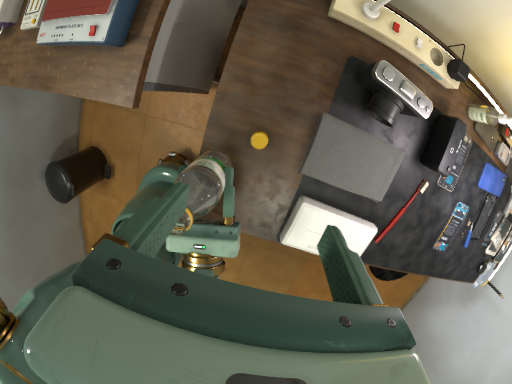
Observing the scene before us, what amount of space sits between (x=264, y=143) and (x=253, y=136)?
23 millimetres

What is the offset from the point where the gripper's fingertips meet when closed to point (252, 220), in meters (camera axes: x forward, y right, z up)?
(0.309, -0.008, -0.041)

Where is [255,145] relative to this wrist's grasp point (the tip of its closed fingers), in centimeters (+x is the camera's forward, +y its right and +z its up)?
(23.5, -0.2, 9.9)

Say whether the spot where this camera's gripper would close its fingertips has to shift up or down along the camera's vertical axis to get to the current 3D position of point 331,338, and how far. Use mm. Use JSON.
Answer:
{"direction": "down", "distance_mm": 23}

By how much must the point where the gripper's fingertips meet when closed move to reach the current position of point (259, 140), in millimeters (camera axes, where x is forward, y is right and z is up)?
(232, 5, 107)

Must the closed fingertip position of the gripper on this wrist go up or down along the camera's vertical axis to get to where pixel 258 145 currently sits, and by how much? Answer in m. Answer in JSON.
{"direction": "up", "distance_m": 0.099}

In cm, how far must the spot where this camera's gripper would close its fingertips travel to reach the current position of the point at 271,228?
32.2

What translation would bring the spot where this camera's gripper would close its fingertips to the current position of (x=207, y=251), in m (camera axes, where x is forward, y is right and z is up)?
(0.161, -0.071, -0.069)

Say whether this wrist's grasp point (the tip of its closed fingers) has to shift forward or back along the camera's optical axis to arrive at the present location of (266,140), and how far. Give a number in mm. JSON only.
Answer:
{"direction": "forward", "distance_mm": 231}

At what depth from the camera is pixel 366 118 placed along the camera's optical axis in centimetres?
36.7

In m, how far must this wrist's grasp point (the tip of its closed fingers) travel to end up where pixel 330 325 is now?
0.10

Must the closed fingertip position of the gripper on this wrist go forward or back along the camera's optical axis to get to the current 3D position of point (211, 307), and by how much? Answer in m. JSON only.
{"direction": "back", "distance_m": 0.100}

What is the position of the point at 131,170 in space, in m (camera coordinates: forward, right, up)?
(1.227, -0.765, 0.132)

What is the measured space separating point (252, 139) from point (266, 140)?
24mm

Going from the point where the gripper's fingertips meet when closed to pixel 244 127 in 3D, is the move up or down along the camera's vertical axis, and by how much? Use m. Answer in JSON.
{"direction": "up", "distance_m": 0.133}

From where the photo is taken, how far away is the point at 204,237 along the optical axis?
313 mm

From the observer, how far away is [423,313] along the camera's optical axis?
4.562 ft

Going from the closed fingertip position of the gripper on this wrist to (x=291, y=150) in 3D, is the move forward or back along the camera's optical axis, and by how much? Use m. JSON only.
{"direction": "forward", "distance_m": 0.249}

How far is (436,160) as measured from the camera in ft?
1.09

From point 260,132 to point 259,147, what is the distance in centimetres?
2.7
